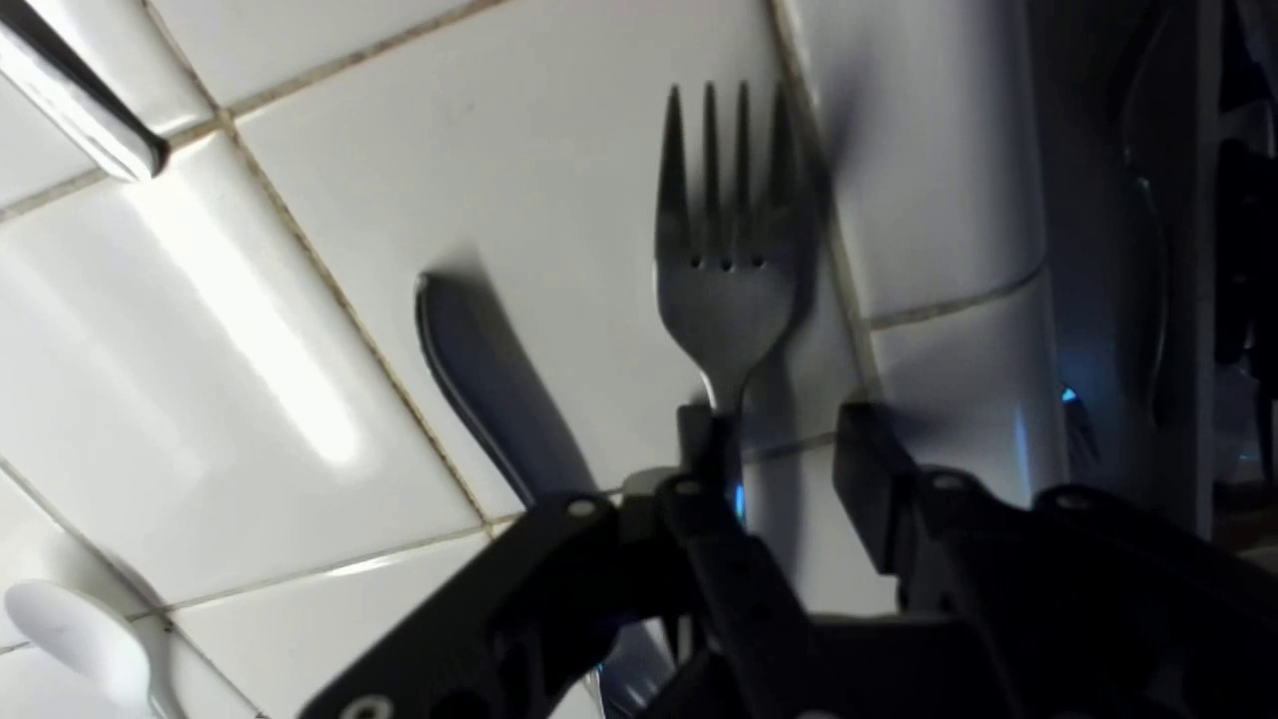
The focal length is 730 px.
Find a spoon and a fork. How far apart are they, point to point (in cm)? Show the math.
Spoon: at (64, 620), depth: about 21.0 cm
Fork: at (725, 248), depth: about 14.5 cm
Offset in the image plane: about 20.6 cm
Depth offset = 21.0 - 14.5 = 6.5 cm
Total distance = sqrt(offset in the image plane^2 + depth offset^2) = sqrt(20.6^2 + 6.5^2) = 21.6 cm
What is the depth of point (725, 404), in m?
0.161
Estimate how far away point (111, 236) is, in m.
0.154
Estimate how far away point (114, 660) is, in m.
0.220
